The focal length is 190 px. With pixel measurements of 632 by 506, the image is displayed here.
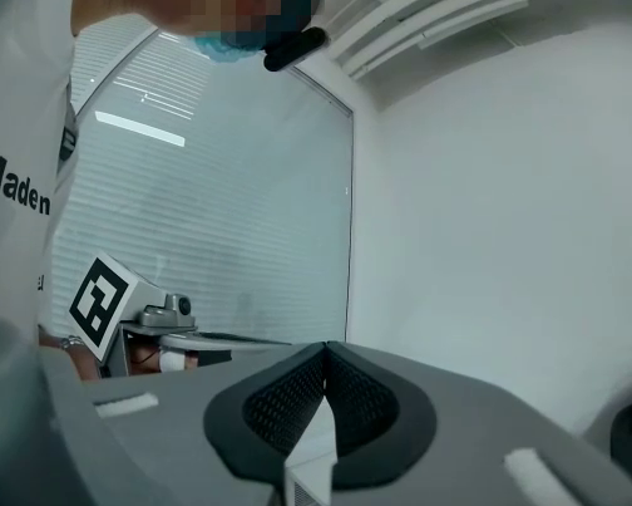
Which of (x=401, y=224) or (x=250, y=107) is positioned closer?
(x=250, y=107)

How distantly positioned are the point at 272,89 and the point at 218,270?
849 millimetres

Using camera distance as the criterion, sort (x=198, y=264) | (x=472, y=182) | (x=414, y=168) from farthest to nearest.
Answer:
(x=414, y=168)
(x=472, y=182)
(x=198, y=264)

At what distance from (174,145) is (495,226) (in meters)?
1.289

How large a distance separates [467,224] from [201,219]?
1.091 m

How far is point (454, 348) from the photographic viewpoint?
673 mm

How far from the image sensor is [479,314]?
626mm

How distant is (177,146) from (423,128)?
1.318 meters

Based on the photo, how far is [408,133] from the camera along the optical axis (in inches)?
42.09

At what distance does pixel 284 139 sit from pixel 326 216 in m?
0.389

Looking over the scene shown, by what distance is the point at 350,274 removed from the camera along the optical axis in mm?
891

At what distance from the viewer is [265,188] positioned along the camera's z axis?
68.4 cm

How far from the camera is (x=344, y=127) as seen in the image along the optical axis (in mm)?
1012

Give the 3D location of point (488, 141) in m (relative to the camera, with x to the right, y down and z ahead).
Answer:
(0.884, -0.591, 0.674)

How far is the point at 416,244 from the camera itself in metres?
0.926

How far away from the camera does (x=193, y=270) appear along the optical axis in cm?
51.7

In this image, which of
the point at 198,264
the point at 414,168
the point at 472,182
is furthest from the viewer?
the point at 414,168

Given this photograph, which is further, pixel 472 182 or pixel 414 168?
pixel 414 168

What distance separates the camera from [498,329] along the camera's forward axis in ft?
1.807

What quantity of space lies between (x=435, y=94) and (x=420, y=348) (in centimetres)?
160.4

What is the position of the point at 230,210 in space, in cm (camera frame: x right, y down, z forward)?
(-28.7, -14.2, 60.2)

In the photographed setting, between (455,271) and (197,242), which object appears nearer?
(197,242)

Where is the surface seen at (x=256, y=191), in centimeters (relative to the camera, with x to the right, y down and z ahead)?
(-21.8, -22.3, 66.3)
